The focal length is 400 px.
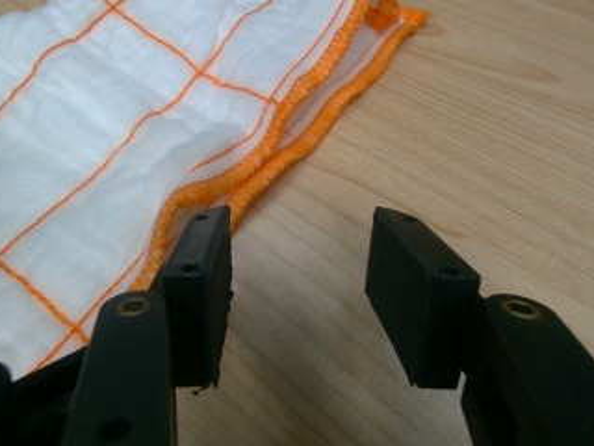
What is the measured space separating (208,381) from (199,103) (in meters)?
0.101

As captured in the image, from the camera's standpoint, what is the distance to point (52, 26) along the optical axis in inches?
5.60

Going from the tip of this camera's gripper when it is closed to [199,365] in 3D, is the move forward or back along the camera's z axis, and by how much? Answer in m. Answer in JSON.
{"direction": "back", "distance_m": 0.041}

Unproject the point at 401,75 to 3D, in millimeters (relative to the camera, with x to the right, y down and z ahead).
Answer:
(43, -61, 170)

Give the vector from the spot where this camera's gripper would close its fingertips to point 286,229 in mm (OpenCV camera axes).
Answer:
(-2, -4, 16)

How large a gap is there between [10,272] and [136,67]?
8.3cm

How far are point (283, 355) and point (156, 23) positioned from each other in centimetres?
13.1

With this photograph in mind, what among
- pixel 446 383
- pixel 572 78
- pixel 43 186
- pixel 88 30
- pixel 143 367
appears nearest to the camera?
pixel 143 367

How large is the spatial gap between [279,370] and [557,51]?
0.183 meters

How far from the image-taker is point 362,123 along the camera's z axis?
155 millimetres

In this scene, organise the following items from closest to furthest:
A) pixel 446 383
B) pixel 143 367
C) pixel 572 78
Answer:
1. pixel 143 367
2. pixel 446 383
3. pixel 572 78

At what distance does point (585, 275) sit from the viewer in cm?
13.1

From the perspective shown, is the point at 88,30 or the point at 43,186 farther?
the point at 88,30

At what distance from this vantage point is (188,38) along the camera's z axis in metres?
0.152

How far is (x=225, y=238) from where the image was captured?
8.9 centimetres

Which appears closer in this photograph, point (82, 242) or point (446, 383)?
point (446, 383)

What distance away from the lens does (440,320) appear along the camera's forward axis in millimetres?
72

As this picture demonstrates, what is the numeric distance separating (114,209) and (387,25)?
141mm

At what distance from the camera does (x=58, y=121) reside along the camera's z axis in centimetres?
13.0

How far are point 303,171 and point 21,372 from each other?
0.099 meters

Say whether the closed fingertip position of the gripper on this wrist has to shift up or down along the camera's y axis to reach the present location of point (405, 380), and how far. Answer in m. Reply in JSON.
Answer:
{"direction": "down", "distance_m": 0.035}

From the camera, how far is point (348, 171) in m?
0.143

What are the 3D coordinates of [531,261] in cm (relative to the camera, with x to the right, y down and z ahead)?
(7.3, 1.2, 13.2)

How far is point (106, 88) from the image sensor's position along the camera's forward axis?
13.7 centimetres

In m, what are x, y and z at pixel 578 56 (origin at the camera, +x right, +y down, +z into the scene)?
(0.121, -0.072, 0.185)

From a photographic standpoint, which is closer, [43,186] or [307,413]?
[307,413]

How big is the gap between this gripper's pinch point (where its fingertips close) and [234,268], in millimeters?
21
